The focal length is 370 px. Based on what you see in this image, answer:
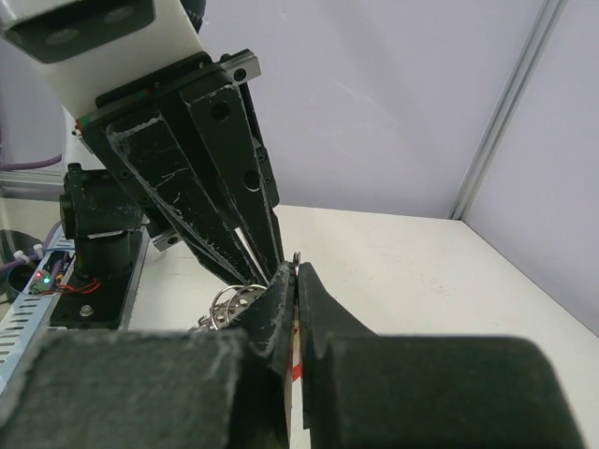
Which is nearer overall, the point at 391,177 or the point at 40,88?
the point at 40,88

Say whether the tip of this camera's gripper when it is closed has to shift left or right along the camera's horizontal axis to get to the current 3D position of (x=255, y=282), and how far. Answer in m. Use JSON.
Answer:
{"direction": "left", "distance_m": 0.020}

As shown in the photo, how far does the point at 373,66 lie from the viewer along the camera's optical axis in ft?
2.37

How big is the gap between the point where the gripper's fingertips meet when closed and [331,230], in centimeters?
57.3

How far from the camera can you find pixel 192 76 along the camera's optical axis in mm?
144

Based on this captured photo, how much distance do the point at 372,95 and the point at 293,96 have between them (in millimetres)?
166

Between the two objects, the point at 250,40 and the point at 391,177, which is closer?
the point at 250,40

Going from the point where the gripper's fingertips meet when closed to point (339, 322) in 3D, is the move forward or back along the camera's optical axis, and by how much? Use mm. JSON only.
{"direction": "back", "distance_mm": 63}

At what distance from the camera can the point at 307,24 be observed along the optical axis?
66.0 cm

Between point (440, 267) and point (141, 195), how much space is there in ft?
2.03

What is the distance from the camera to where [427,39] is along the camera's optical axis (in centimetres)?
71.8

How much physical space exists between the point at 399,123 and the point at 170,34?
0.73m

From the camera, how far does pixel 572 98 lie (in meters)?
0.68

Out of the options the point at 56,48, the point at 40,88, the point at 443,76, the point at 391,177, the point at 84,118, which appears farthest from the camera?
the point at 391,177

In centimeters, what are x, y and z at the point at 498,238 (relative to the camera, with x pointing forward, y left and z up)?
(81.6, -44.5, -2.5)

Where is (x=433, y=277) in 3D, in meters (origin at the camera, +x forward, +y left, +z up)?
(0.643, -0.235, -0.089)

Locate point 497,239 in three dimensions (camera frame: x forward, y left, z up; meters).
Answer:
(0.818, -0.444, -0.029)

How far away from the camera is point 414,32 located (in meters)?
0.70

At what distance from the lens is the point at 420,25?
0.70m

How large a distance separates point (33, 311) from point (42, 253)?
0.12 metres

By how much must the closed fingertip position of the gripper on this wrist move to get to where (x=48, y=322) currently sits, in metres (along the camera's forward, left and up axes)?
(0.251, 0.279, -0.088)

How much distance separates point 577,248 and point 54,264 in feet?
2.76

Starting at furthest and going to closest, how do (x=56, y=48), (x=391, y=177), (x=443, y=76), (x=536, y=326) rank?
(x=391, y=177), (x=443, y=76), (x=536, y=326), (x=56, y=48)

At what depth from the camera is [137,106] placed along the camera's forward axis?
0.14 metres

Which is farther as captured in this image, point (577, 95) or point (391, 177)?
point (391, 177)

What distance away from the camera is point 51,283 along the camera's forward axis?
451mm

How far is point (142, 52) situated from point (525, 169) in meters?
0.83
